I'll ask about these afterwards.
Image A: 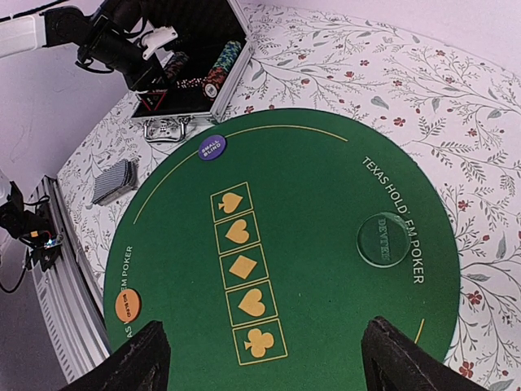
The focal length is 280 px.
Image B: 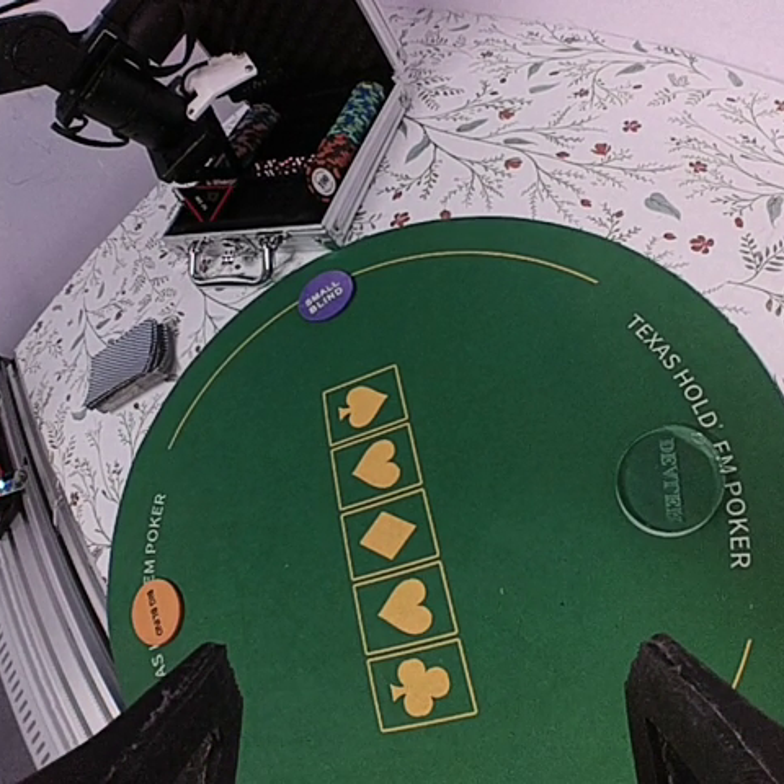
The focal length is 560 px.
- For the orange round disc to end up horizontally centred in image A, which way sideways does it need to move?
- Right.
